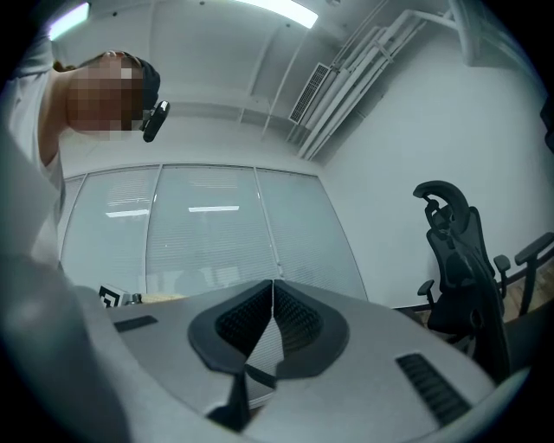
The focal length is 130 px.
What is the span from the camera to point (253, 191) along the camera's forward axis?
1441 millimetres

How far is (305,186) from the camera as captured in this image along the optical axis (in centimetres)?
184.9

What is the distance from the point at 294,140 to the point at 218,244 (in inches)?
91.65

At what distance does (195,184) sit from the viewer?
1.200 metres

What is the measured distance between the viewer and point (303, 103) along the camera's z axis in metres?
1.420

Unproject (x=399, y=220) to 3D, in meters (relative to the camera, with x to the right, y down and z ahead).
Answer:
(1.390, 0.009, 1.170)

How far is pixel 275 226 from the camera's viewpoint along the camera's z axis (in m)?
1.341

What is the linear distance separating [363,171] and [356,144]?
475 mm

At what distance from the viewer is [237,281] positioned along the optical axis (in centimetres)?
95.8

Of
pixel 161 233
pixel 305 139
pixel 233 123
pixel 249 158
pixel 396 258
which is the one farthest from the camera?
pixel 305 139

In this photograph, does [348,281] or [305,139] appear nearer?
[348,281]

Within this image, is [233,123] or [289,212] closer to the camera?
[289,212]

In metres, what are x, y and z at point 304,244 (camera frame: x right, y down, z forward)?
(0.289, 0.269, 1.372)

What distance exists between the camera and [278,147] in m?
2.054

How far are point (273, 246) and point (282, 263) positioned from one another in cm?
18.1

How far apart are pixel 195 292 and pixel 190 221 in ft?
1.915

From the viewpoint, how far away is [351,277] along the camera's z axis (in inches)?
55.45
